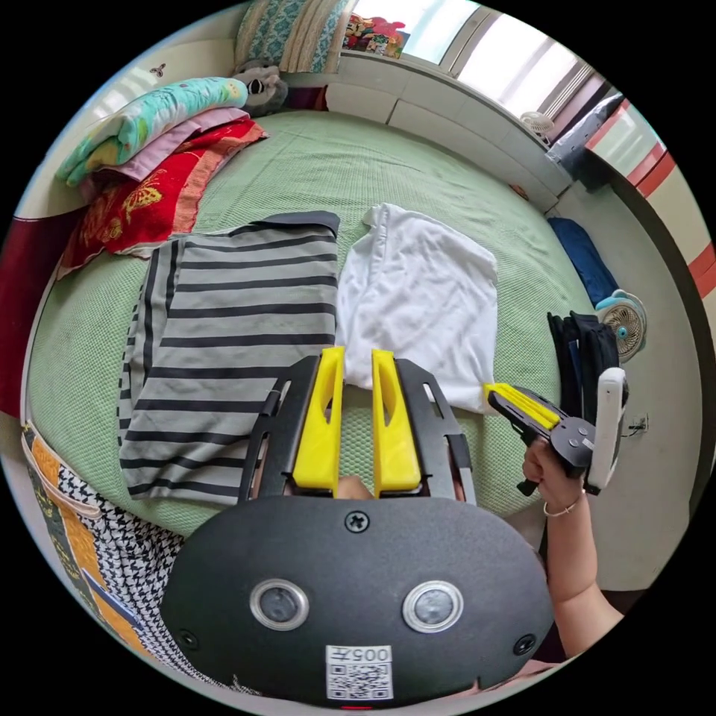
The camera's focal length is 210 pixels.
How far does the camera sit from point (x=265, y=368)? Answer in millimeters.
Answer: 208 mm
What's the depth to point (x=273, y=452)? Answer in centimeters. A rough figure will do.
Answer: 7 cm
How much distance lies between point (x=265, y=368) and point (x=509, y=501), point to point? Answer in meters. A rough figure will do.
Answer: 0.46 m
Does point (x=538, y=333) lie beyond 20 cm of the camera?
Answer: yes
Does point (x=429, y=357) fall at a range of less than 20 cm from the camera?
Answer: no
